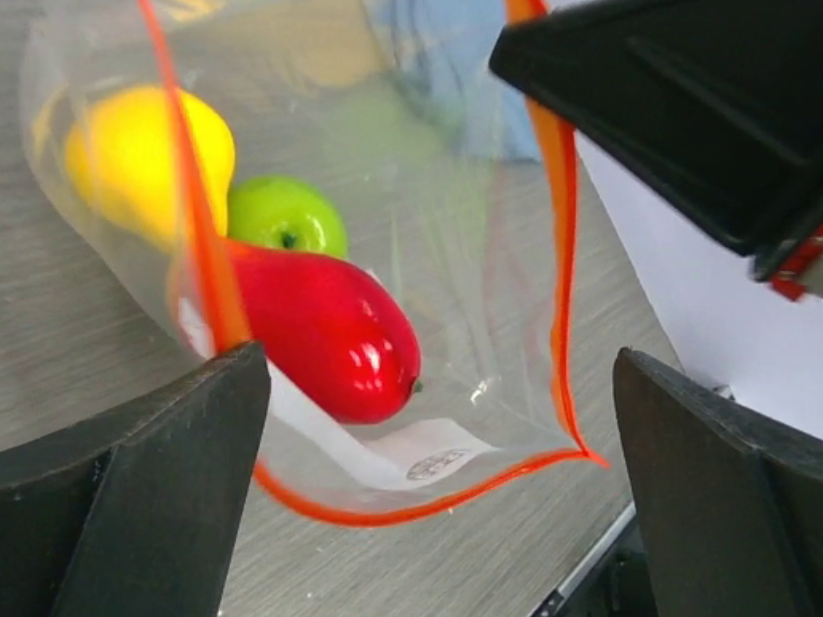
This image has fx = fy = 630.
Sideways, where's the green apple at <276, 212> compared to the fingertips (centimetres)? A rough figure will do.
Left 8 cm.

Check the distance from my fingertips to the yellow fruit at <123, 177>. Measure in centimetres. A rough figure will do.
20 cm.

Compute the distance along the gripper's forward axis from the finger tips to the green apple at <276, 212>. Measure in centimetres. A rough figure will do.
15 cm.

